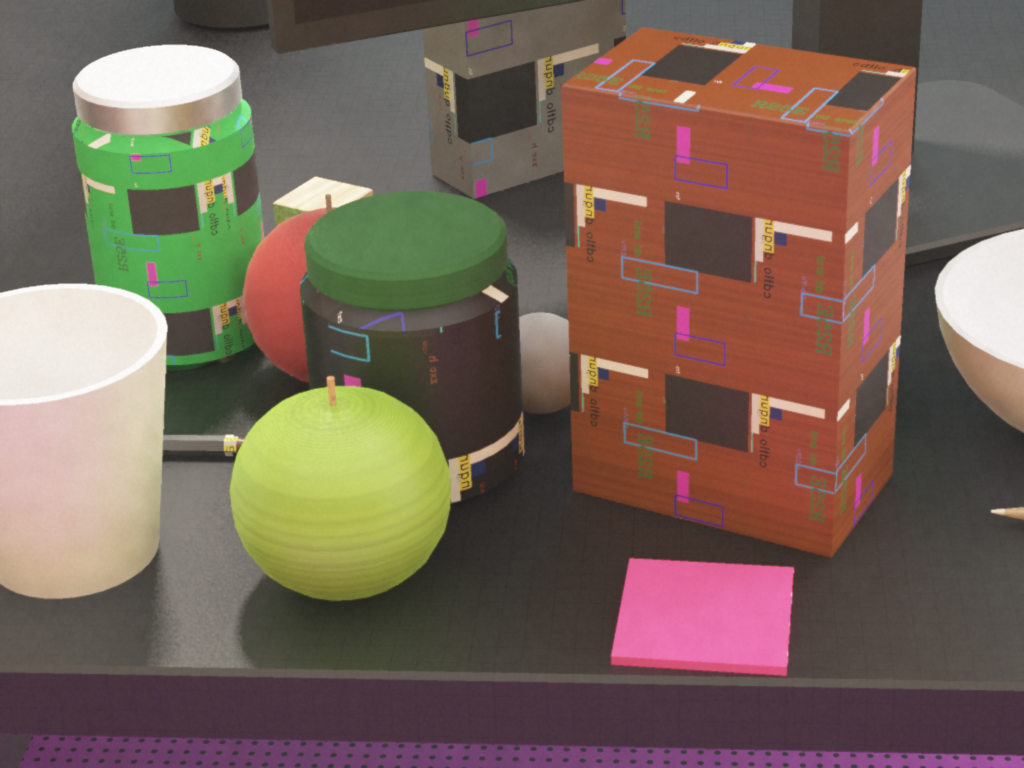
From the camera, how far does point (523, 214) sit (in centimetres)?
99.0

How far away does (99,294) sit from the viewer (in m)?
0.743

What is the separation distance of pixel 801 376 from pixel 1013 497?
113 millimetres

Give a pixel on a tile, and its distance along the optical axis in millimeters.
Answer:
(705, 617), 695 millimeters

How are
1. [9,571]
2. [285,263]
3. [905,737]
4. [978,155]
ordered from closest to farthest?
1. [905,737]
2. [9,571]
3. [285,263]
4. [978,155]

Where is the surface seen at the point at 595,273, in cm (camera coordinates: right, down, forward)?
(2.9, -3.8, 72.2)

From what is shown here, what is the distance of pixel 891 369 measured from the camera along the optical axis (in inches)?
29.29

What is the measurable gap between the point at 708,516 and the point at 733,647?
3.02 inches

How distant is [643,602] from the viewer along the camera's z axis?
704mm

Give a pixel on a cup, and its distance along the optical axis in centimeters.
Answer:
[79,439], 68.7 centimeters

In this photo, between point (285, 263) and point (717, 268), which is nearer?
point (717, 268)

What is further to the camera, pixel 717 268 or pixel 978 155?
pixel 978 155

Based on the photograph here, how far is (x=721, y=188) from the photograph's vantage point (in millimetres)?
681

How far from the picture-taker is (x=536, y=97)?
39.48 inches

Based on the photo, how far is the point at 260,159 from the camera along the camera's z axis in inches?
41.75

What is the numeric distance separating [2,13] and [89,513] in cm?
65.3

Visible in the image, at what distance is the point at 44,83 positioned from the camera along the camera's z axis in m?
1.168

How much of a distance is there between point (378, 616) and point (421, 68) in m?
0.523

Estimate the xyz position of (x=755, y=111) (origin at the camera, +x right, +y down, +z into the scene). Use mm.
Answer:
(78, -87, 666)
